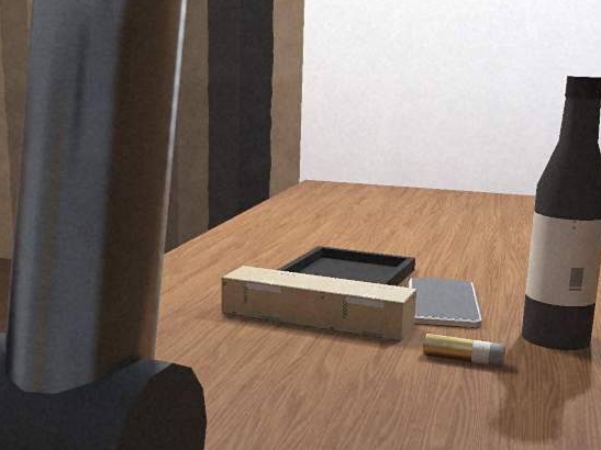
### Let me know the depth of the battery at pixel 464,349.
Around 656 millimetres.

### what is distance of the bottle at pixel 568,227 to the camera
Around 677 millimetres.

### What is the Euclidean distance between the bottle at pixel 568,227 and the spot at pixel 392,247?
Around 397 millimetres.

### what depth is the phone at pixel 445,303 at
Around 794 millimetres.

### Judging by depth only, is the spot at pixel 392,247 nearer to the viewer than the box at pixel 320,302? True or false?
False.

### Work out how far the spot at pixel 487,263 is from the camera's viewpoint.
Around 988 millimetres.

